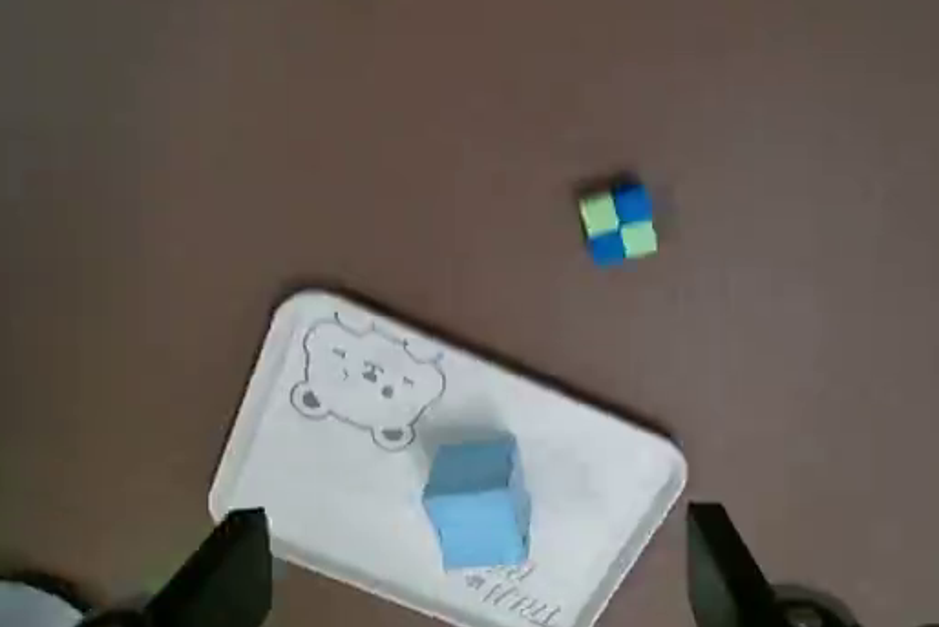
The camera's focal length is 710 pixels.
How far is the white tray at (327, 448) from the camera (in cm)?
52.3
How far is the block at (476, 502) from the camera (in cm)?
46.0
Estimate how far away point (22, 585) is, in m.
0.55
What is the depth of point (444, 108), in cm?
43.1
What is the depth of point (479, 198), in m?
0.45
